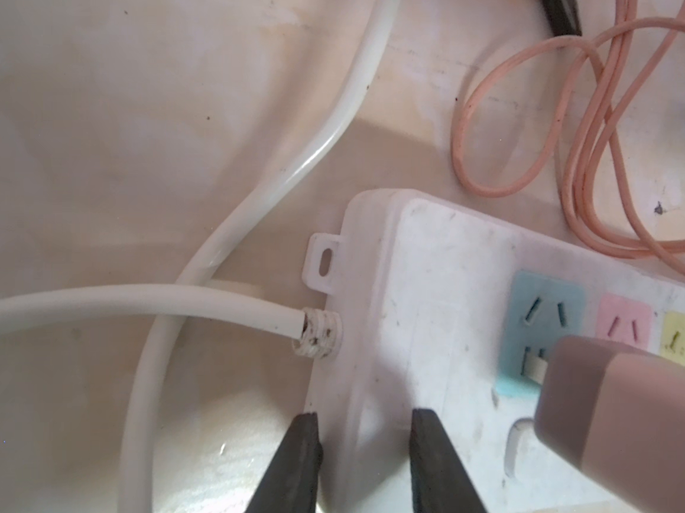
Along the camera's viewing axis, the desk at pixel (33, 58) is 8.5 cm out.
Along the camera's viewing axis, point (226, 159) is 10.4 cm out.
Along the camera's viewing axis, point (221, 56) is 10.1 cm out.
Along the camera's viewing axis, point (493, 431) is 11.5 cm out.
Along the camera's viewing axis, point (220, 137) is 10.3 cm out.
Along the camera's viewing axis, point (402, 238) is 9.5 cm out.
